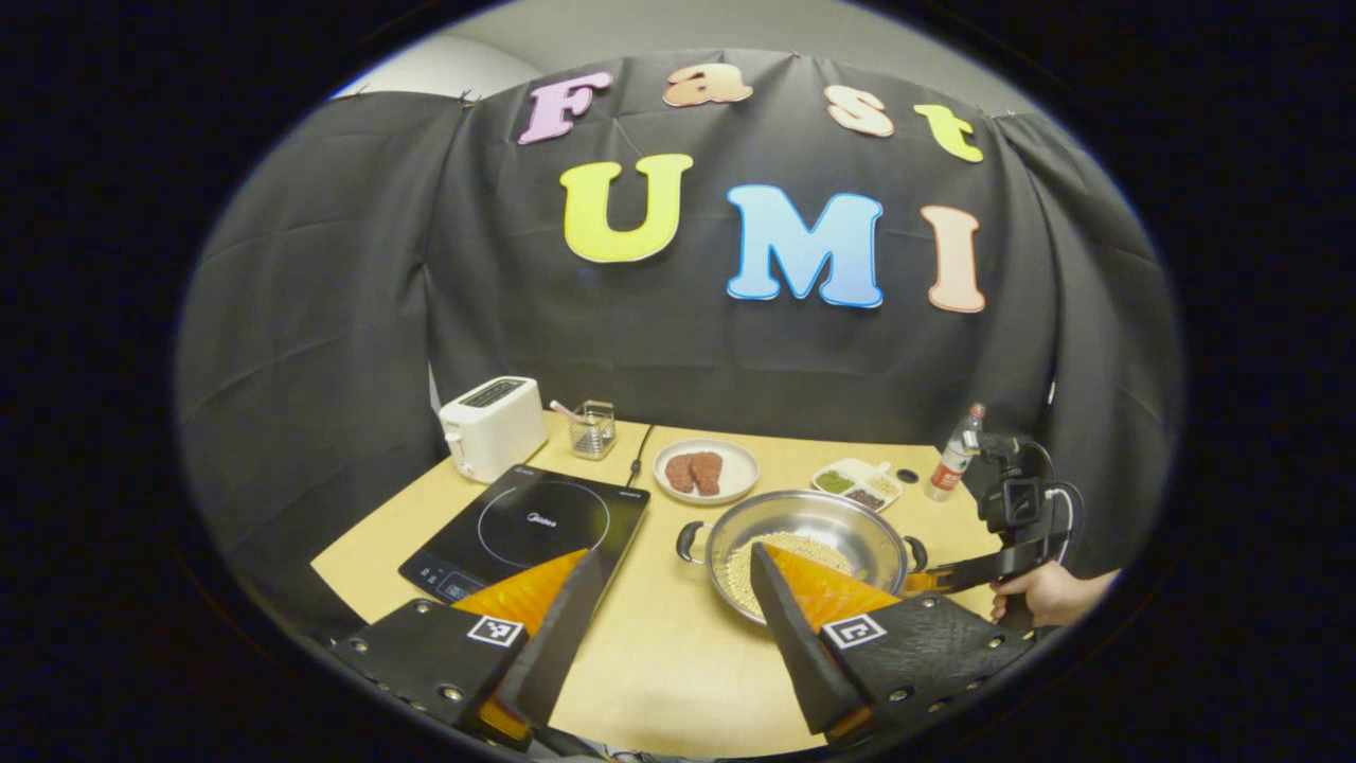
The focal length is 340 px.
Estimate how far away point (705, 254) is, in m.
0.756
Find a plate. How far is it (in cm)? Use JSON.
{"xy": [736, 459], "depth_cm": 74.5}
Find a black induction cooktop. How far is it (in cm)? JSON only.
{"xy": [543, 515], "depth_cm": 49.0}
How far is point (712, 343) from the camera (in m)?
0.837
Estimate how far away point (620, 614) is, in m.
0.359
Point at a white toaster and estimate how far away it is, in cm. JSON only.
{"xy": [492, 417], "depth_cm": 59.9}
